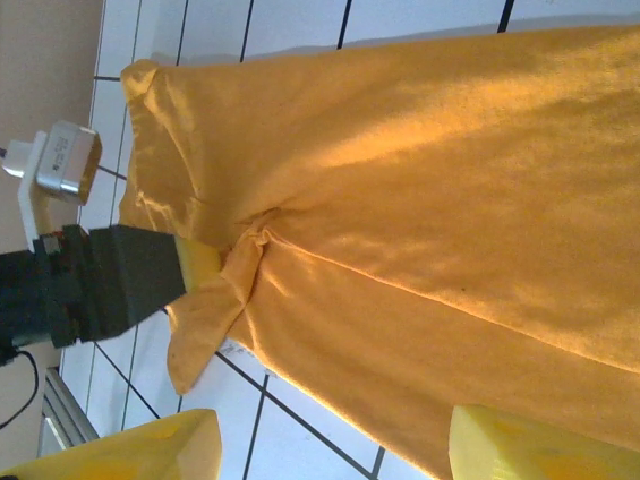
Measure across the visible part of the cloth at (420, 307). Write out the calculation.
Physical span ≈ 21.5 cm
Edges: (398, 44), (435, 476)
Span in the image = sqrt((435 - 398)^2 + (476 - 44)^2) = 434 px
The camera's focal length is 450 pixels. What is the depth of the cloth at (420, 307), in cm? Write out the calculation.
Distance from the camera = focal length * physical span / span in the image = 450 * 21.5 / 434 = 22.3 cm
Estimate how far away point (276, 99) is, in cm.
29.7
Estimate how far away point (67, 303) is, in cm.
23.4
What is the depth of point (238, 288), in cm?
31.0
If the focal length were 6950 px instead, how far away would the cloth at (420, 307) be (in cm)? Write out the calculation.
Distance from the camera = focal length * physical span / span in the image = 6950 * 21.5 / 434 = 344.3 cm
